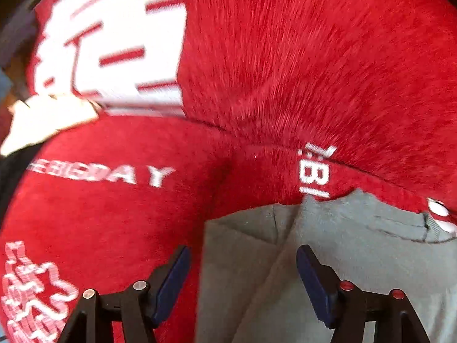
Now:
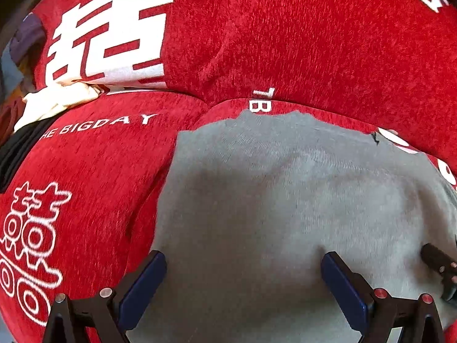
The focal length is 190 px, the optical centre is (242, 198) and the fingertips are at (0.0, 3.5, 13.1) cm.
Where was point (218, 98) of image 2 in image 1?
[255, 139]
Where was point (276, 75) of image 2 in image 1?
[345, 134]
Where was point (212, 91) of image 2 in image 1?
[248, 130]
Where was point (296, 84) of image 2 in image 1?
[365, 151]
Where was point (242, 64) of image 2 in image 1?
[302, 111]
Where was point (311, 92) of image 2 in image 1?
[379, 163]
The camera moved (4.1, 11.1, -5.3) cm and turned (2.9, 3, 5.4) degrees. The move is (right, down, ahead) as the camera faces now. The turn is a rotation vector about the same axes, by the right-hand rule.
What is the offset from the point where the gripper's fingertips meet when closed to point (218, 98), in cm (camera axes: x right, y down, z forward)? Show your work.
Match in image 1: (255, 139)
Lens distortion: too large to triangulate
Estimated depth: about 29.2 cm
Right of the camera: about -4.3 cm
Down from the camera: about -17.2 cm
Offset = (right, down, depth) - fingertips = (-4.3, -17.2, 29.2) - (0.0, 3.5, 13.1) = (-4.3, -20.7, 16.1) cm
Between the fingers? no
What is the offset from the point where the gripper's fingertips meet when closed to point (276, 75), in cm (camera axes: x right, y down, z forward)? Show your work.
Match in image 1: (345, 134)
Lens distortion: too large to triangulate
Estimated depth: about 22.9 cm
Right of the camera: about 4.9 cm
Down from the camera: about -17.7 cm
Offset = (right, down, depth) - fingertips = (4.9, -17.7, 22.9) - (0.0, 3.5, 13.1) = (4.9, -21.2, 9.8) cm
Between the fingers? no
